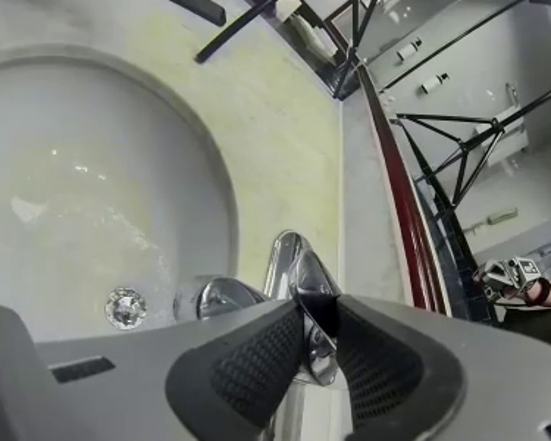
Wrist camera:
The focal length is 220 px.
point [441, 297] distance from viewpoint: 189 mm
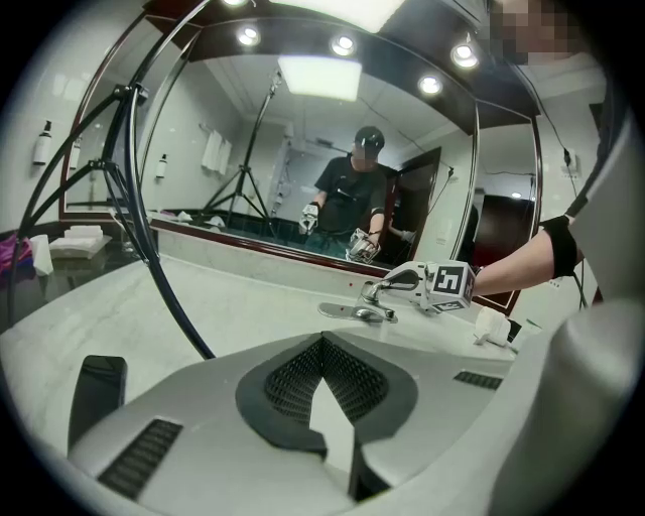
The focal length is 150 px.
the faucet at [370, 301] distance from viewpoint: 399 mm
